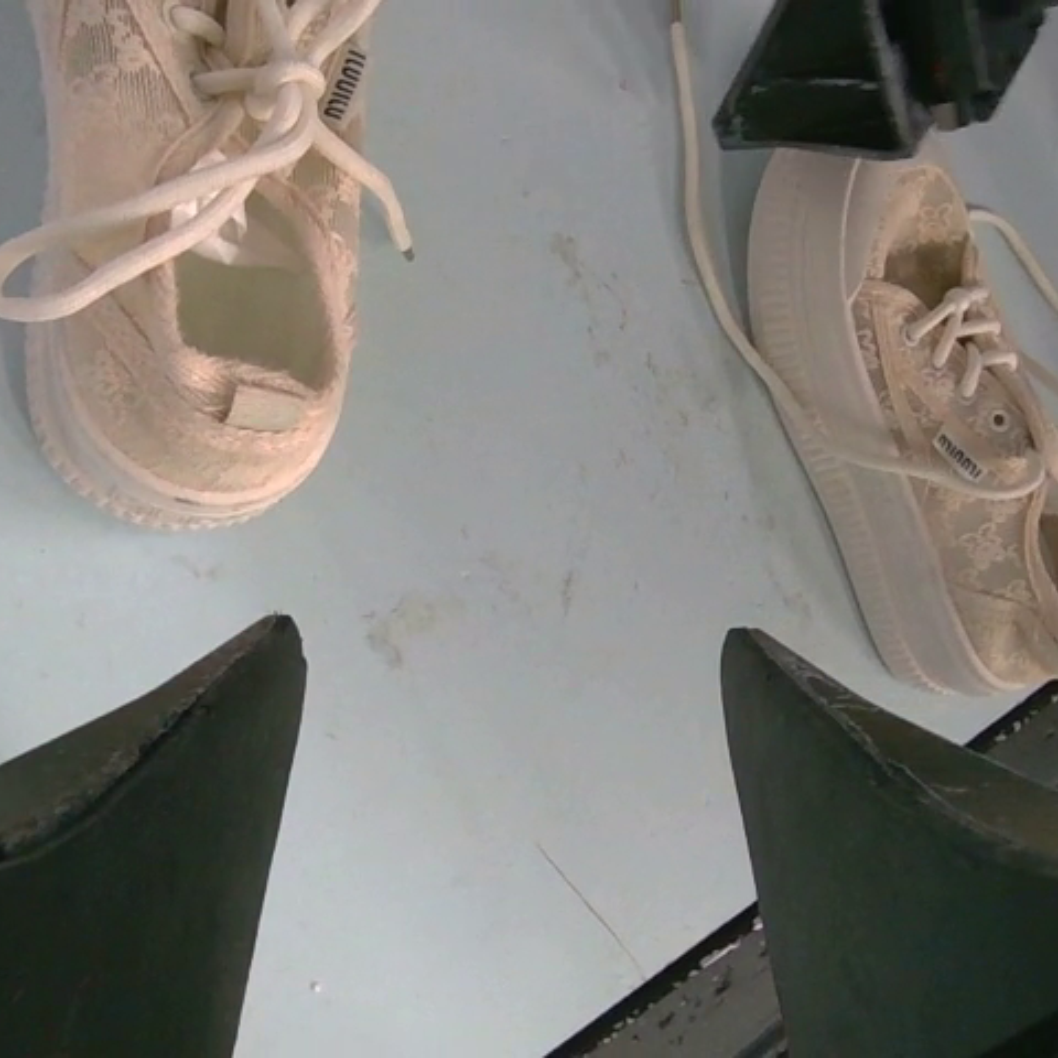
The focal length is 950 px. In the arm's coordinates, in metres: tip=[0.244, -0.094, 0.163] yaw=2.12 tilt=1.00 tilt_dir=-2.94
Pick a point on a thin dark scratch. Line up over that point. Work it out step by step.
Thin dark scratch: pixel (534, 843)
Where the gripper would land: (267, 603)
Error right in the image ~ 0.095 m
Error up in the image ~ -0.088 m
Image right, in the arm's axes = (cos(yaw), sin(yaw)) = (cos(2.12), sin(2.12)) = (-0.522, 0.853)
Image up, in the arm's axes = (-sin(yaw), cos(yaw)) = (-0.853, -0.522)
Move = error right * image right + error up * image up = 0.095 * (-0.522, 0.853) + (-0.088) * (-0.853, -0.522) = (0.025, 0.127) m
Target = tip + move = (0.244, -0.094) + (0.025, 0.127) = (0.269, 0.033) m
Length of the move = sqrt(0.025**2 + 0.127**2) = 0.129 m
Lined up before the move (within 0.02 m)? 0.129 >= 0.02, so no
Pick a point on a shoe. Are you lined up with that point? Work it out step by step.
Shoe: pixel (190, 252)
Where the gripper would land: (267, 603)
Error right in the image ~ -0.035 m
Error up in the image ~ 0.081 m
Image right, in the arm's axes = (cos(yaw), sin(yaw)) = (cos(2.12), sin(2.12)) = (-0.522, 0.853)
Image up, in the arm's axes = (-sin(yaw), cos(yaw)) = (-0.853, -0.522)
Move = error right * image right + error up * image up = -0.035 * (-0.522, 0.853) + 0.081 * (-0.853, -0.522) = (-0.051, -0.072) m
Target = tip + move = (0.244, -0.094) + (-0.051, -0.072) = (0.193, -0.166) m
Length of the move = sqrt((-0.051)**2 + (-0.072)**2) = 0.088 m
Lined up (within 0.02 m)? 0.088 >= 0.02, so no
